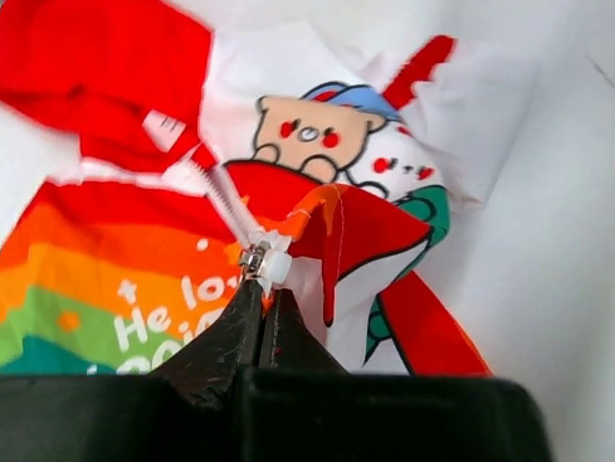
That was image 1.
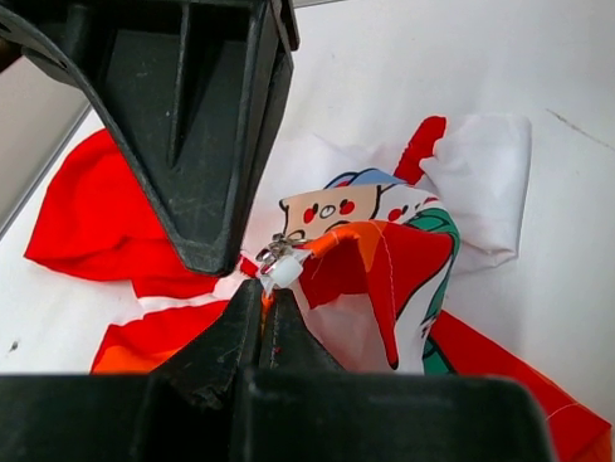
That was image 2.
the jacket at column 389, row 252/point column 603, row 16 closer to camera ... The jacket at column 389, row 252
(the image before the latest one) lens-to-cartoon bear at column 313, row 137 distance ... 33.3 centimeters
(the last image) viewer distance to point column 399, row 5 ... 60.1 centimeters
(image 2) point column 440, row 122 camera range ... 43.1 centimeters
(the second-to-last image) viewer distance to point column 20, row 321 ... 31.3 centimeters
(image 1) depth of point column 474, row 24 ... 42.9 centimeters
